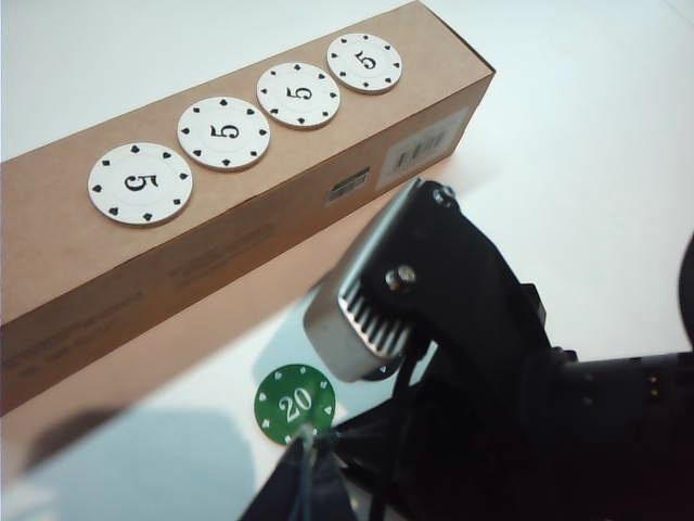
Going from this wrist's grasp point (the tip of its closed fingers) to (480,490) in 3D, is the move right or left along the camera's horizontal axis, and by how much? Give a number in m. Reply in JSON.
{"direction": "right", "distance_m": 0.047}

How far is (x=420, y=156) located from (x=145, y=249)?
0.165 meters

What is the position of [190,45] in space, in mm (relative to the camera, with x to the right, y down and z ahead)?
(-107, -140, 320)

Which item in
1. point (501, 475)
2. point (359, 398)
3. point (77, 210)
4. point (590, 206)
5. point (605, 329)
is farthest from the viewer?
point (590, 206)

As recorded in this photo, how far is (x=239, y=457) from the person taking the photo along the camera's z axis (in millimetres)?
222

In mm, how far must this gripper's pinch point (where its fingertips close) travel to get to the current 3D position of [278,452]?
143

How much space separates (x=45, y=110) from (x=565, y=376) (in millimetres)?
298

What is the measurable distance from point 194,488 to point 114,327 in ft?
0.256

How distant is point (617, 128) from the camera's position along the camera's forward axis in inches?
14.20

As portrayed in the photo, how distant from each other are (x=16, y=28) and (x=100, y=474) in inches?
10.61

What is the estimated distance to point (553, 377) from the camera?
0.158m

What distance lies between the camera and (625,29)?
41.5 centimetres

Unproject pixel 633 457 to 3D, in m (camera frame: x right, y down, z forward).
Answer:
(0.072, 0.051, 0.128)

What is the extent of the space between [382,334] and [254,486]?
0.135 meters

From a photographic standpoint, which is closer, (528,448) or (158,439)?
(528,448)

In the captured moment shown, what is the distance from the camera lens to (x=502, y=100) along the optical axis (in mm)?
351

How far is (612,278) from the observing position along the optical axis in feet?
0.993

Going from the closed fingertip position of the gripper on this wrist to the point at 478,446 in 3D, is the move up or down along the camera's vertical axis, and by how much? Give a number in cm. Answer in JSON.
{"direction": "down", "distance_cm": 2.1}

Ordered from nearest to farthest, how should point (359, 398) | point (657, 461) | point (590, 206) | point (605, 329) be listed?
point (657, 461)
point (359, 398)
point (605, 329)
point (590, 206)

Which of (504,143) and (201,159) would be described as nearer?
(201,159)

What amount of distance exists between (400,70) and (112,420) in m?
0.214

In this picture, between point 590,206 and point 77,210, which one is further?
point 590,206

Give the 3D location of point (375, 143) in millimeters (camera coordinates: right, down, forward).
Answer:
(9, -57, 239)

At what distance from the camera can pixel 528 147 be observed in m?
0.337

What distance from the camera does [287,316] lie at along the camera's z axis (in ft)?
0.834

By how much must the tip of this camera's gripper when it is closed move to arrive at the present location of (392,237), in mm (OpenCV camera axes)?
(19, -44, 35)

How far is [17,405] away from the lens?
21.4cm
